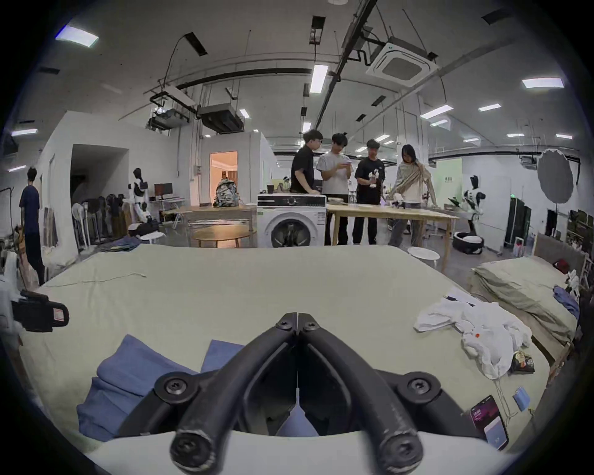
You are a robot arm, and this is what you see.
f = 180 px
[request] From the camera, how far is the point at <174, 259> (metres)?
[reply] Measured from the camera, the point at <174, 259> is 0.74m away.
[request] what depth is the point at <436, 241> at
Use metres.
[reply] Relative to the camera, the point at <436, 241> sits at a depth of 3.28m.
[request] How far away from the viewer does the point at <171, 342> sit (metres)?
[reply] Along the camera's viewing axis, the point at <171, 342> is 0.30m out.
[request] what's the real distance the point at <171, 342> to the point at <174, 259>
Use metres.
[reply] In the real scene, the point at <171, 342> and the point at <174, 259> are separated by 0.56m, point to point.
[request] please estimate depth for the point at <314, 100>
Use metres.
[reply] Relative to the camera, the point at <314, 100> sits at a depth of 6.40m.
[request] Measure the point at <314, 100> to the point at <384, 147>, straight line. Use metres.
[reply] The distance separating the point at <314, 100> and the point at <384, 147> is roughly 3.81m.
